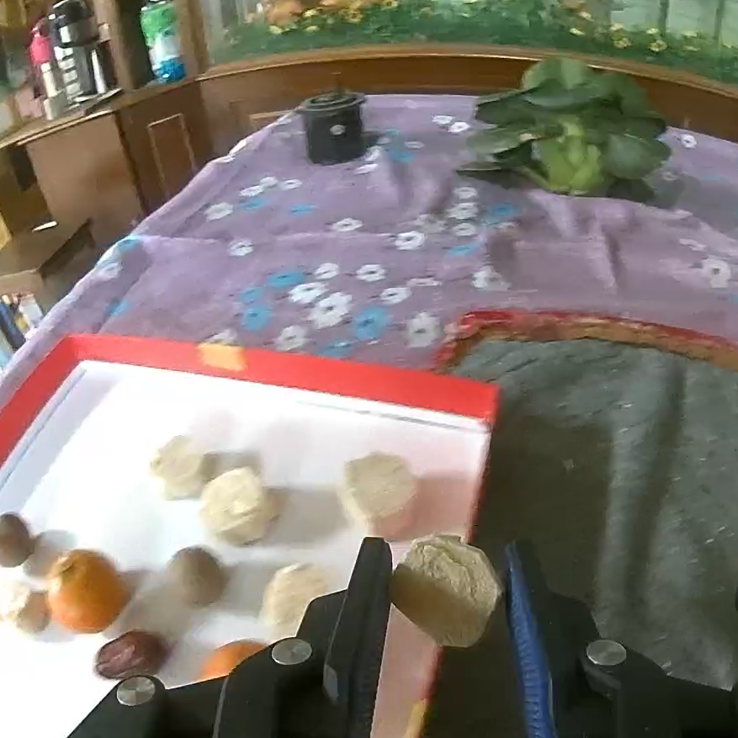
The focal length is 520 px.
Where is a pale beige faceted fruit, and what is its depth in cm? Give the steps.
Position in the image: (445, 589)
Endpoints: (404, 551), (489, 623)
Apparent span = sqrt((489 - 404)^2 + (623 - 551)^2) = 111 px
Real span ≈ 2.5 cm
Depth = focal length * real span / apparent span = 520 * 2.5 / 111 = 11.7 cm
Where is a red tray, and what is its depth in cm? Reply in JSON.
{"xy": [284, 370], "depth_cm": 22.9}
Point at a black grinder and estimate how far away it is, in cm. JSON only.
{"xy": [331, 126], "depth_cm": 41.6}
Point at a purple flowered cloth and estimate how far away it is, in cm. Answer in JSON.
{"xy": [536, 255], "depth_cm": 32.8}
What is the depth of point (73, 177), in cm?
109.8
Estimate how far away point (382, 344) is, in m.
0.270
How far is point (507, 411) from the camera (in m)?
0.233
